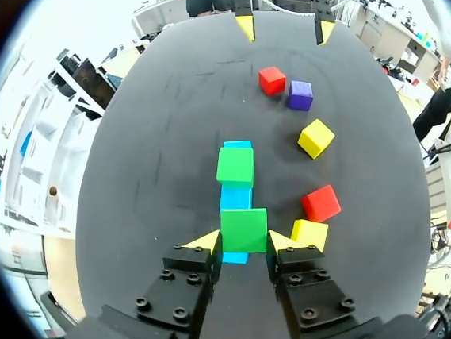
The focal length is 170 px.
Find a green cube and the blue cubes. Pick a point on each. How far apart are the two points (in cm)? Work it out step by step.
Green cube: pixel (244, 228), depth ≈ 10.9 cm
Blue cubes: pixel (236, 198), depth ≈ 16.1 cm
Difference across the image ≈ 1.4 cm
Depth difference = 16.1 - 10.9 = 5.2 cm
Straight-line distance = √(difference across the image² + depth difference²) = √(1.4² + 5.2²) = 5.4 cm
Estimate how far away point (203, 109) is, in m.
0.240
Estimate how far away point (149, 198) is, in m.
0.200
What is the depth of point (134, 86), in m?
0.292
